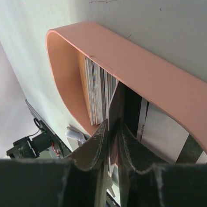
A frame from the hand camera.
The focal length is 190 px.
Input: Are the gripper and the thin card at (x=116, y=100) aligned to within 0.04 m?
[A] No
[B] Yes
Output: [B]
